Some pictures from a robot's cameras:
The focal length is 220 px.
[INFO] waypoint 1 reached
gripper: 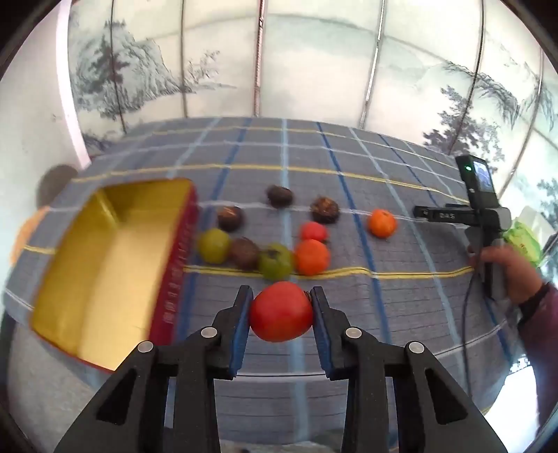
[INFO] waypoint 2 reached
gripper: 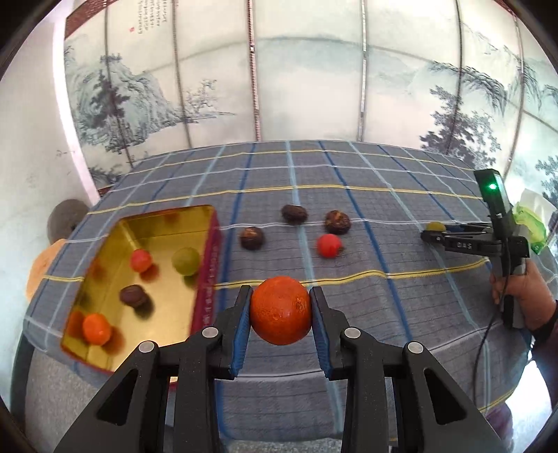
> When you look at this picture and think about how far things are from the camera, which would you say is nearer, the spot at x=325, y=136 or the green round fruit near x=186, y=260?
the green round fruit near x=186, y=260
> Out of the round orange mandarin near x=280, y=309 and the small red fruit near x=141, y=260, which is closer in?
the round orange mandarin
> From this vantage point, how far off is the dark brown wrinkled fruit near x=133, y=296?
about 20.5 centimeters
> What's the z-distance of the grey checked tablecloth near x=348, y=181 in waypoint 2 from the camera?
about 42.5 centimeters
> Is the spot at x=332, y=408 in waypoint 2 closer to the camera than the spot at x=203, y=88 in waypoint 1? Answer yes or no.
yes
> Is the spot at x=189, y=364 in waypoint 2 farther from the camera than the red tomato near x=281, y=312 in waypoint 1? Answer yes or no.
no
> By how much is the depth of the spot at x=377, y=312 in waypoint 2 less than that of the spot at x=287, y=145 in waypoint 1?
24.5 centimeters
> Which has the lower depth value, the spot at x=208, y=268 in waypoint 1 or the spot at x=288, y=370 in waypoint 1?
the spot at x=288, y=370 in waypoint 1
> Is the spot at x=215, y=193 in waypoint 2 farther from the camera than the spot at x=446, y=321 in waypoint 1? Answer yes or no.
yes
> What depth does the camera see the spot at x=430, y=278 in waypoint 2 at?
about 23.2 centimeters
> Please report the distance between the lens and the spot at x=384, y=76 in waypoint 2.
about 68.1 centimeters
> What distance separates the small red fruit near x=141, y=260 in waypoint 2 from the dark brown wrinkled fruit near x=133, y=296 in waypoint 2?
about 5.8 centimeters
